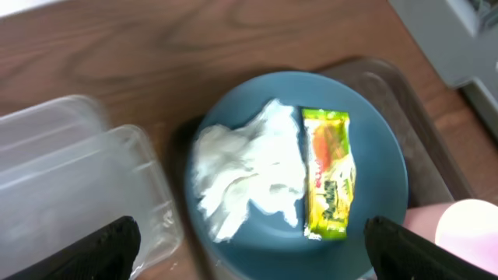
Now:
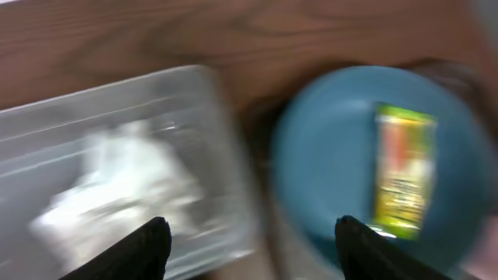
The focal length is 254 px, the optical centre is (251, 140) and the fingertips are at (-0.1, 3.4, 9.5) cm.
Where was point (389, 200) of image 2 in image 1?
[319, 204]
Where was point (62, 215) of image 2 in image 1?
out of view
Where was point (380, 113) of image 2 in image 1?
[302, 119]
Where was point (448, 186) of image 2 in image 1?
[367, 181]
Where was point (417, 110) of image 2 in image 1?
[333, 109]
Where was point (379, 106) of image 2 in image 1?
[300, 110]
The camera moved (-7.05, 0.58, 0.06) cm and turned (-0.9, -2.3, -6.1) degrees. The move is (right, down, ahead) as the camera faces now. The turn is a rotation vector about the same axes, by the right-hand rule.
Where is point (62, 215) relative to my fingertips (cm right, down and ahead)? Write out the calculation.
Same point in image 1: out of view, so can't triangulate
Depth by eye ≈ 22.2 cm
Right of the camera ≈ -16.8 cm
Down from the camera ≈ 6.7 cm
From the fingertips = (right, down, depth) − fingertips = (-16.8, 6.7, 22.2) − (-0.1, 3.4, 9.5) = (-16.7, 3.3, 12.7) cm
Would closing now pinch that exact spot? no
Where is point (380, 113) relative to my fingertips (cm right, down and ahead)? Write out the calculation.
Same point in image 1: (302, 119)
Lens distortion: small
Corrected for the turn = (302, 119) rotated by (0.9, 2.3, 6.1) degrees = (315, 121)
Disparity in x = 315 − 380 = -65 px
Pixels from centre = 315 − 251 = 64 px
Depth = (focal length × move right − pixels from centre × move ahead) / disparity = (254 × (-7.05) − 64 × 0.06) / (-65) = (-1790.7 − 3.84) / (-65) = -1794.54 / (-65) = 27.6 cm
Right of the camera = (x − centre x) × depth / focal length = (380 − 251) × 27.6 / 254 = 14.0 cm
Down from the camera = (y − centre y) × depth / focal length = (113 − 140) × 27.6 / 254 = -2.9 cm
From the fingertips = (right, down, depth) − fingertips = (14.0, -2.9, 27.6) − (-0.1, 3.4, 9.5) = (14.1, -6.3, 18.1) cm
Would closing now pinch that exact spot? no
